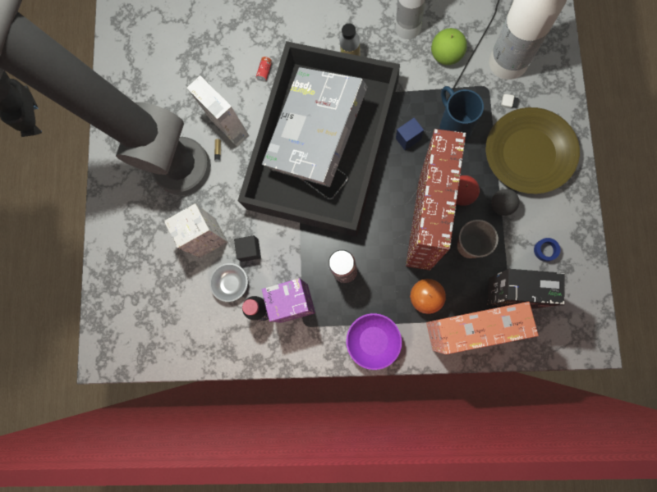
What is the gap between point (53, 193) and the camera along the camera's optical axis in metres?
2.163

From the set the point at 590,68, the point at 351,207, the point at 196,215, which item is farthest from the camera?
the point at 590,68

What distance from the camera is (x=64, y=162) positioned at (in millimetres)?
2183

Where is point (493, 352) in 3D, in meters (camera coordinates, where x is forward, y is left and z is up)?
(1.042, -0.342, -0.221)

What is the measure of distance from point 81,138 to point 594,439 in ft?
7.258

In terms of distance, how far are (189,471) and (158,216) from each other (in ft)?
2.212

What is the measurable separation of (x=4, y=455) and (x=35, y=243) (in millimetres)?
1633

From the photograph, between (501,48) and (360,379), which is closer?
(501,48)

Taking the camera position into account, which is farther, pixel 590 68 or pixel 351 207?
pixel 590 68

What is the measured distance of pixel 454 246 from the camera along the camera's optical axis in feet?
3.562

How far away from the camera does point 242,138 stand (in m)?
1.156

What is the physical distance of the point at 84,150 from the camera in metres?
2.185

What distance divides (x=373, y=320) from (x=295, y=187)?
34.5 cm

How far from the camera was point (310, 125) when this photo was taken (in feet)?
3.455

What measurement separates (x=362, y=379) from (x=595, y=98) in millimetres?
1466

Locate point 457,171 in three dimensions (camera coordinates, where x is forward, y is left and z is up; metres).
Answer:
(0.828, -0.212, 0.123)

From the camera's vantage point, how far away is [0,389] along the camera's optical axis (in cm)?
203.4

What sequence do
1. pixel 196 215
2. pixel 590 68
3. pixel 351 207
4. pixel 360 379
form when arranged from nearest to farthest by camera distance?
1. pixel 196 215
2. pixel 351 207
3. pixel 360 379
4. pixel 590 68

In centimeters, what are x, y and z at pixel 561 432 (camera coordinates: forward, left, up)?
(75.1, -34.9, -28.0)

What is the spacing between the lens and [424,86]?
115.5 cm

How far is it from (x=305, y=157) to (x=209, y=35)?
0.448 m

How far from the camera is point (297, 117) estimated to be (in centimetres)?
107.0
